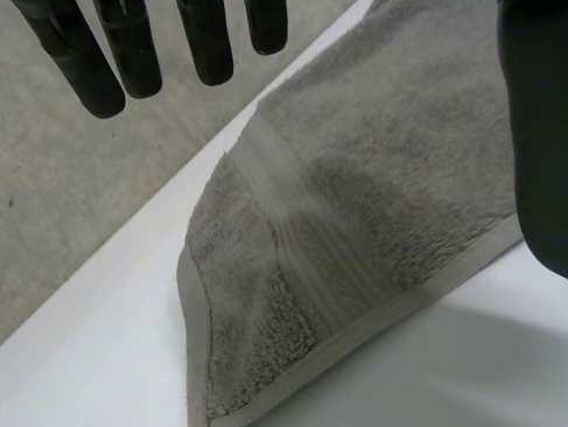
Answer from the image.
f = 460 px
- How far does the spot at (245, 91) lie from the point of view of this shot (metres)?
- Maybe 0.608 m.
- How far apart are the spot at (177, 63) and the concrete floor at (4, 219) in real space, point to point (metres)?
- Close to 0.266 m.
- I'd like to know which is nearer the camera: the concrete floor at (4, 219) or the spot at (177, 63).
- The concrete floor at (4, 219), by the look of it.
